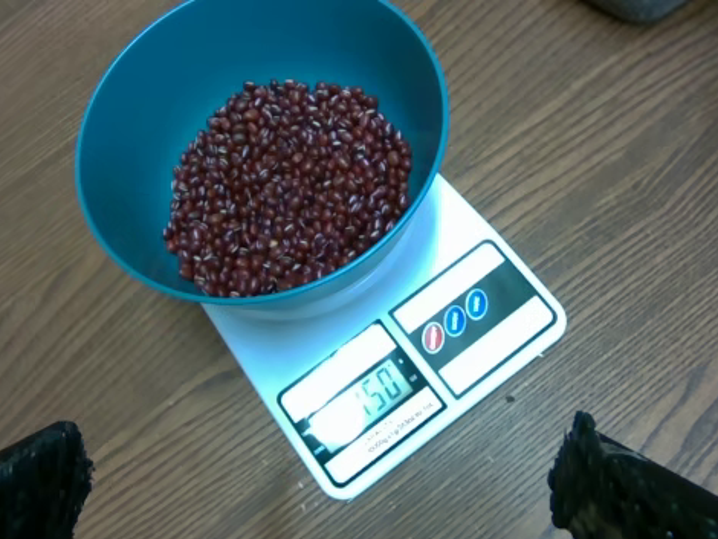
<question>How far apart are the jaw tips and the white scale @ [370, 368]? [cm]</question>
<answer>16.2 centimetres</answer>
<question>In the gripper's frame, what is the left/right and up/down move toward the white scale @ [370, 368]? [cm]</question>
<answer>right by 2.1 centimetres; down by 8.3 centimetres</answer>
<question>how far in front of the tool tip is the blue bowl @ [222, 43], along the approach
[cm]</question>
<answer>21.8 centimetres</answer>
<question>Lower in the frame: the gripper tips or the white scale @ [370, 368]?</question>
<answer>the gripper tips</answer>
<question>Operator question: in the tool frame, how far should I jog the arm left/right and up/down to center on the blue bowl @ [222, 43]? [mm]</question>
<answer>left by 57 millimetres; up by 68 millimetres</answer>
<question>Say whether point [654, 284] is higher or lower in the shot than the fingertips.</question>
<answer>higher</answer>
